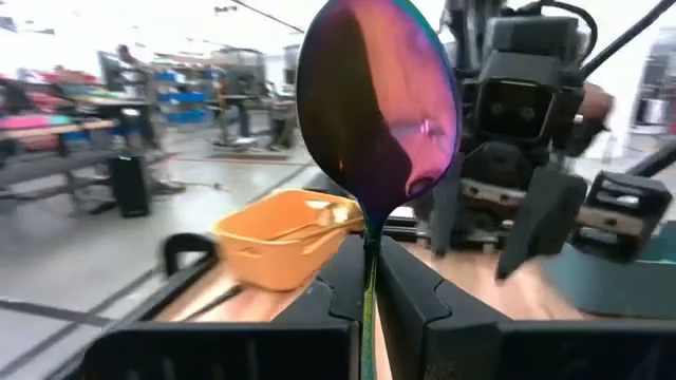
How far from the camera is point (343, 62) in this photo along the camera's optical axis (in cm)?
8.6

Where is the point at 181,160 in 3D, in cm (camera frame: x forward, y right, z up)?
(504.4, -235.2, 47.1)

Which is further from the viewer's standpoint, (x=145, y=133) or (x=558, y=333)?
(x=145, y=133)

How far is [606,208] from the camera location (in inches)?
8.26

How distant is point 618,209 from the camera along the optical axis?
20.7 centimetres

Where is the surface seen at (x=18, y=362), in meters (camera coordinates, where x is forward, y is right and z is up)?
(1.452, -1.373, -0.726)

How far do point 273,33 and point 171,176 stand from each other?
2.602 meters

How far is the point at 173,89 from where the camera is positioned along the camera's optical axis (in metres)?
5.301

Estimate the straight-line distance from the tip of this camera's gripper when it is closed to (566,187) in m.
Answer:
0.152

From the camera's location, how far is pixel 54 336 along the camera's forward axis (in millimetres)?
1600

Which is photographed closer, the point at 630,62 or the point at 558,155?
the point at 558,155

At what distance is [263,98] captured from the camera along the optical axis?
17.679 feet

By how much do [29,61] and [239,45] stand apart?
2.505m

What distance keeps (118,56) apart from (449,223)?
4545 millimetres

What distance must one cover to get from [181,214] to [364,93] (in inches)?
132.19

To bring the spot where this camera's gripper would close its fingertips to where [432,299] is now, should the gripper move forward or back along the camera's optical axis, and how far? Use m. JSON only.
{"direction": "back", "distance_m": 0.044}

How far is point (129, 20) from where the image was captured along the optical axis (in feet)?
15.252

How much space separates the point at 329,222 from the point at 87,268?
2358mm

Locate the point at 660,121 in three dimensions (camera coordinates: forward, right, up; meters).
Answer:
(4.198, 3.974, 0.878)

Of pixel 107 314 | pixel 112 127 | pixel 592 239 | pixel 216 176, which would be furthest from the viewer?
pixel 216 176

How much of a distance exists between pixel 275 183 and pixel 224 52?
2.571 m

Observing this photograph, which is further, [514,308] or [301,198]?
[301,198]

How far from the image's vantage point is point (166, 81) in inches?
205.72

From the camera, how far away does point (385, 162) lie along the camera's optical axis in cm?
9.3

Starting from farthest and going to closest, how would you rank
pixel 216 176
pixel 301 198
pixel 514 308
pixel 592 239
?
1. pixel 216 176
2. pixel 301 198
3. pixel 514 308
4. pixel 592 239

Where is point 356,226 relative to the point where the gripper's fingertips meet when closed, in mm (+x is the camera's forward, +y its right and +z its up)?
(460, 17, -37)

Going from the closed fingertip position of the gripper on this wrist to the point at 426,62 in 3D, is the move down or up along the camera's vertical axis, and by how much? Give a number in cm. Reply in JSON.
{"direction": "up", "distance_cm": 5.2}
